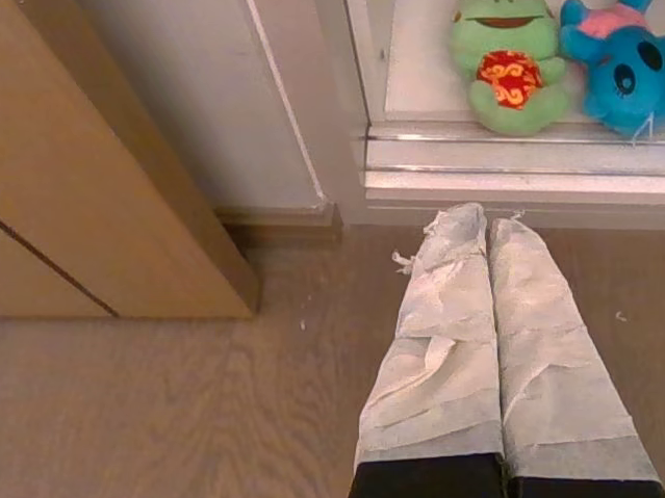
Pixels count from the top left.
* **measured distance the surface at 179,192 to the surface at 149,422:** 0.319 m.
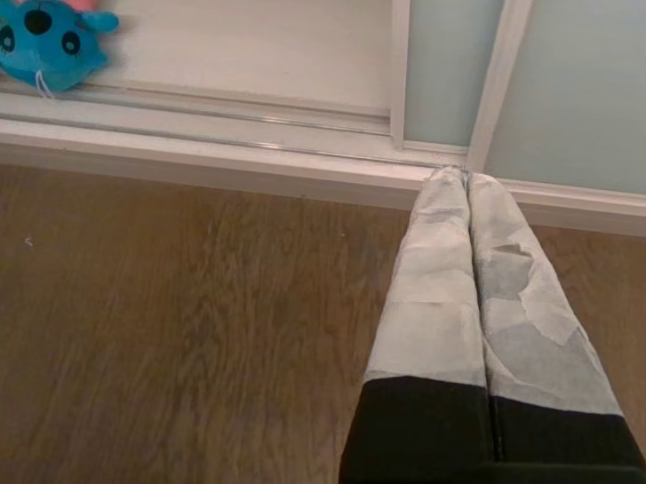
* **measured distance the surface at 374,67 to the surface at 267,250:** 0.299 m.
